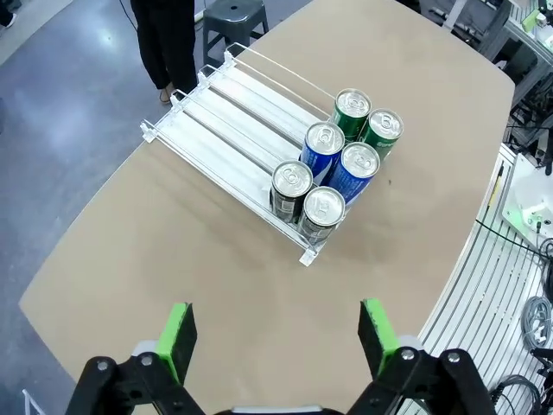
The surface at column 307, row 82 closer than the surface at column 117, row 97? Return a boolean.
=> true
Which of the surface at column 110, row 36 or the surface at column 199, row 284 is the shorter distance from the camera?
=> the surface at column 199, row 284
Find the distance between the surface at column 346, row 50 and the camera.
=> roughly 63.4 centimeters
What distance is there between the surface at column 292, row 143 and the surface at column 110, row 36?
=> roughly 216.9 centimeters
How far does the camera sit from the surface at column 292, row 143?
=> roughly 54.6 centimeters
